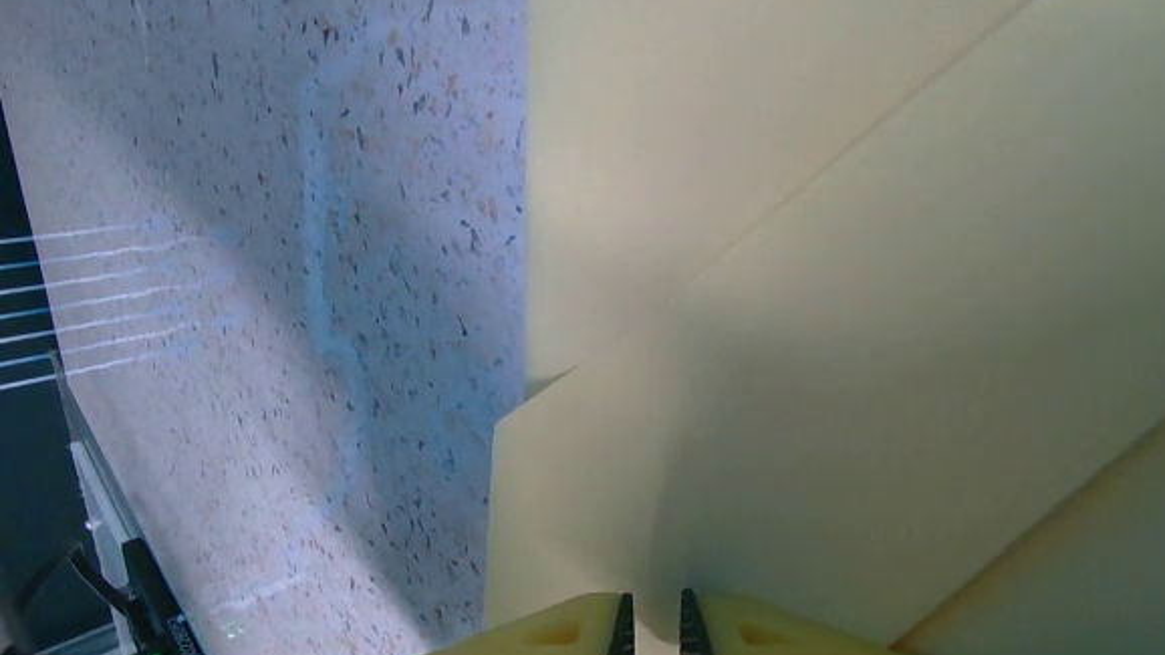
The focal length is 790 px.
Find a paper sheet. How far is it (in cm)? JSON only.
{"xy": [1032, 260], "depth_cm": 5.7}
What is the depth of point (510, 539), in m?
0.12
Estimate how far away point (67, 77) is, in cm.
30.5
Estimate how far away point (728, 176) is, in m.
0.08
